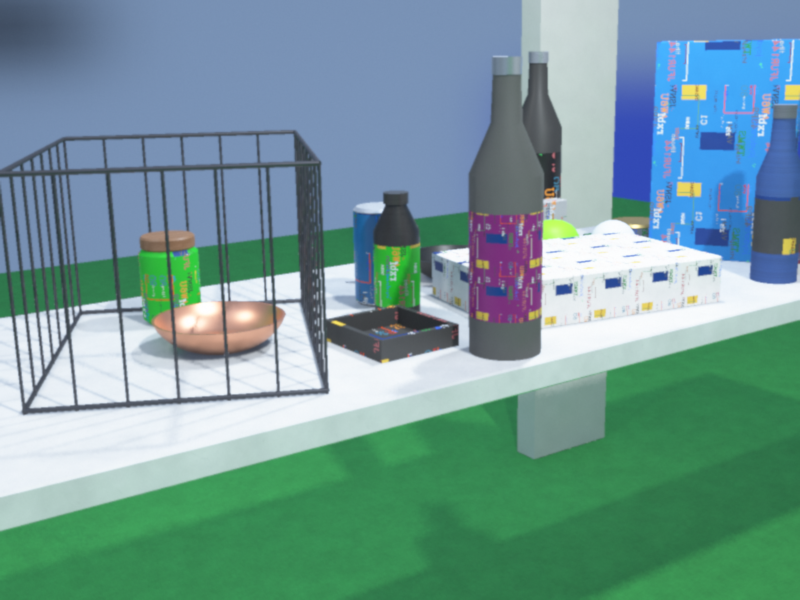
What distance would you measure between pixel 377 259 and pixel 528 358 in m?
0.242

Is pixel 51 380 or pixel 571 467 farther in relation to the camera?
pixel 571 467

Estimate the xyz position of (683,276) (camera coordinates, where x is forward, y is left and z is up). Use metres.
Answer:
(1.224, -0.340, 0.028)

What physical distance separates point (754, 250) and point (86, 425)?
0.897 meters

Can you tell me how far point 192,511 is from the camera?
8.191 ft

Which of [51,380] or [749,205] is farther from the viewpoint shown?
[749,205]

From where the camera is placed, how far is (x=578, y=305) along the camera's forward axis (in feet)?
3.833

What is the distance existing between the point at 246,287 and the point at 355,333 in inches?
13.89

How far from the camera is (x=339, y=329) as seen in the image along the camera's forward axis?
1.094 m

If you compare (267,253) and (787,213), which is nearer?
(787,213)

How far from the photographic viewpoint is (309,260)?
1.123 m

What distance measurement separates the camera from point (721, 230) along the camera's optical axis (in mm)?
1482

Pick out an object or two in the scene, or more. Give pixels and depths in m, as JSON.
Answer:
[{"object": "box", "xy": [715, 138], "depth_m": 1.456}, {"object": "bottle", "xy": [396, 254], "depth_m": 1.180}]

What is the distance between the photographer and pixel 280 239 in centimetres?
601.9

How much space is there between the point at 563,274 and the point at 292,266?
417.7 cm

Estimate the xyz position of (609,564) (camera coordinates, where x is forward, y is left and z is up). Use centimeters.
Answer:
(220.7, -45.3, -57.2)

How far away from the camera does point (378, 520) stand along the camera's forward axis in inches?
95.73

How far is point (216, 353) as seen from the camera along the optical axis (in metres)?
1.063
